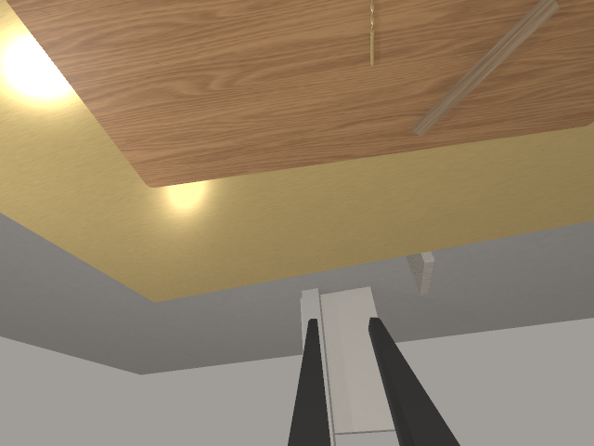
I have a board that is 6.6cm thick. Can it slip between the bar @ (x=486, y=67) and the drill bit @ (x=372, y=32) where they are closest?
yep
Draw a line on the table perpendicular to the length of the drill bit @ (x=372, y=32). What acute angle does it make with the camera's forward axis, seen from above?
78°
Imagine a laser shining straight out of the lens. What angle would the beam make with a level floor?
41°
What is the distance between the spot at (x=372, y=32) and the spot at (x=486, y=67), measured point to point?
14.6cm
